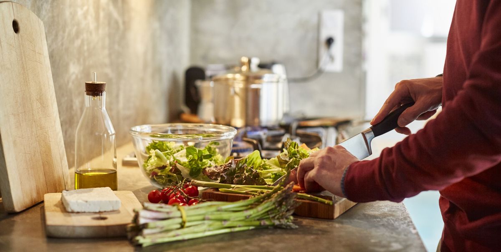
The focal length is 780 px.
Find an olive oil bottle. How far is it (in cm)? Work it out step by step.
Pixel: (94, 142)
Opposite edges: (94, 72), (95, 186)
Span in the image = sqrt((95 - 94)^2 + (186 - 72)^2) = 114 px
Physical span ≈ 22.3 cm
Distance = focal length * physical span / span in the image = 780 * 22.3 / 114 = 152.6 cm
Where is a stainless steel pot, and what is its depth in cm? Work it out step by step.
Pixel: (249, 96)
Opposite edges: (214, 100), (287, 92)
Span in the image = sqrt((287 - 214)^2 + (100 - 92)^2) = 73 px
Physical span ≈ 22.8 cm
Distance = focal length * physical span / span in the image = 780 * 22.8 / 73 = 243.6 cm
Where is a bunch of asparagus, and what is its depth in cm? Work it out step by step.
Pixel: (211, 217)
Opposite edges: (127, 230), (297, 204)
Span in the image = sqrt((297 - 127)^2 + (230 - 204)^2) = 172 px
Physical span ≈ 28.2 cm
Distance = focal length * physical span / span in the image = 780 * 28.2 / 172 = 127.9 cm
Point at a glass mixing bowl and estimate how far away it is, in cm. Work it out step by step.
Pixel: (175, 141)
Opposite edges: (136, 154), (235, 130)
Span in the image = sqrt((235 - 136)^2 + (154 - 130)^2) = 102 px
Physical span ≈ 21.3 cm
Distance = focal length * physical span / span in the image = 780 * 21.3 / 102 = 162.9 cm
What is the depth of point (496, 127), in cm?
119.4
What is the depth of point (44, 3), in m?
1.641
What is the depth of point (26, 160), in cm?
142.4
